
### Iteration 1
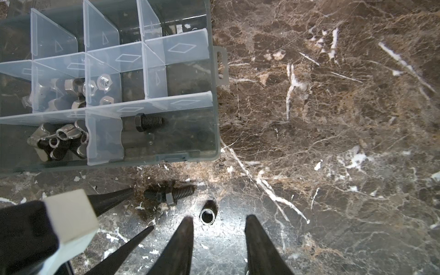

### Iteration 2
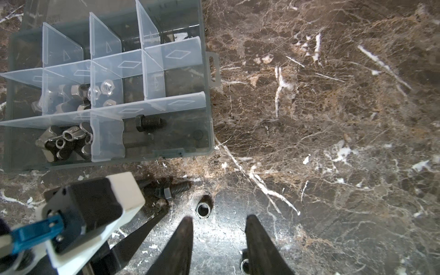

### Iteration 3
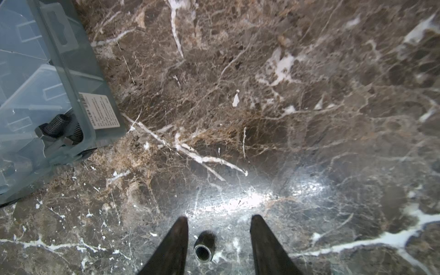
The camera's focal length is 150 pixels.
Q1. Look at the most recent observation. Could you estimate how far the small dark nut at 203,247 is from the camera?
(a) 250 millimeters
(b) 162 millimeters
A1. (b) 162 millimeters

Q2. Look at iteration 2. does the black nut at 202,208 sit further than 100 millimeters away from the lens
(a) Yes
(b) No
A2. (a) Yes

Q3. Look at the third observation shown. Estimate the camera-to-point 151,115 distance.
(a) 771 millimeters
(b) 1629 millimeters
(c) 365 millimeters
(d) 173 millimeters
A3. (d) 173 millimeters

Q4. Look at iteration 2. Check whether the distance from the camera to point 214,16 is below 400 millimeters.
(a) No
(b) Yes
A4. (b) Yes

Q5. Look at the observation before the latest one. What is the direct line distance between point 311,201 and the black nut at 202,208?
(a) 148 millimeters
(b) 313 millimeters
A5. (a) 148 millimeters

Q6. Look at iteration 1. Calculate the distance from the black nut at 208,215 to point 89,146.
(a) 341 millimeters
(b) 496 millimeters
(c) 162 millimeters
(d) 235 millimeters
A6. (c) 162 millimeters

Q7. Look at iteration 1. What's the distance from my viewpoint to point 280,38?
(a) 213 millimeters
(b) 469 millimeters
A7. (a) 213 millimeters

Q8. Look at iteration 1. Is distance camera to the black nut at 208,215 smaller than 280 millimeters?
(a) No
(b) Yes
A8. (b) Yes

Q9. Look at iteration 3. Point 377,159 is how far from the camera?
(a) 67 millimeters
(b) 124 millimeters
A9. (b) 124 millimeters

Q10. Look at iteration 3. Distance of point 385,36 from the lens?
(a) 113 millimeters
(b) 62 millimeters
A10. (a) 113 millimeters

